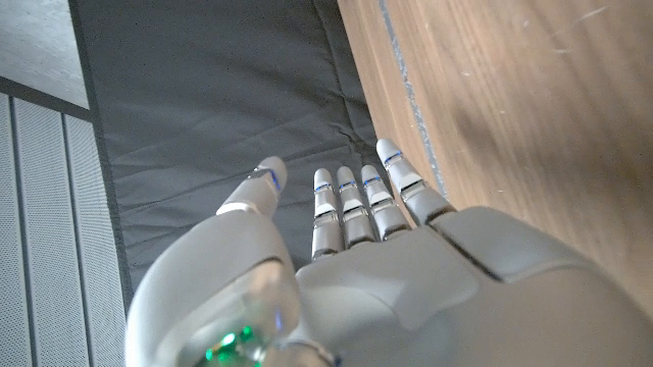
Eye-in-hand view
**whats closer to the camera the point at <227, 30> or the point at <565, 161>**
the point at <565, 161>

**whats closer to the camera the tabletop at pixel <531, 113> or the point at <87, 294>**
the tabletop at pixel <531, 113>

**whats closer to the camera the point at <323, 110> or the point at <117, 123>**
the point at <323, 110>

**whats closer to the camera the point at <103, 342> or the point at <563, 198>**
the point at <563, 198>

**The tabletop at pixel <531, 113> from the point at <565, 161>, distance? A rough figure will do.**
roughly 3cm

